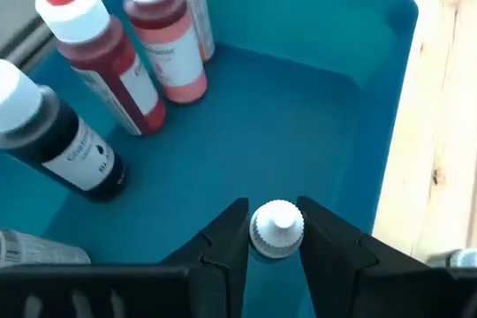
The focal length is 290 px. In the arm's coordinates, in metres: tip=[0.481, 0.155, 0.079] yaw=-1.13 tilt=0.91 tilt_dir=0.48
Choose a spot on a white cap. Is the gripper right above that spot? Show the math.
White cap: at (276, 224)
Going straight down, the gripper lands at: (275, 211)
Gap right in the image: about -0.001 m
Gap up in the image: about -0.013 m
Image right, in the arm's axes = (cos(yaw), sin(yaw)) = (cos(-1.13), sin(-1.13)) = (0.427, -0.904)
Image up, in the arm's axes = (-sin(yaw), cos(yaw)) = (0.904, 0.427)
Move = gap right * image right + gap up * image up = -0.001 * (0.427, -0.904) + (-0.013) * (0.904, 0.427) = (-0.012, -0.005) m
New position = tip + move = (0.481, 0.155) + (-0.012, -0.005) = (0.469, 0.150) m
Length of the move = sqrt((-0.012)^2 + (-0.005)^2) = 0.013 m
Lined up (within 0.02 m)? 0.013 < 0.02, so yes
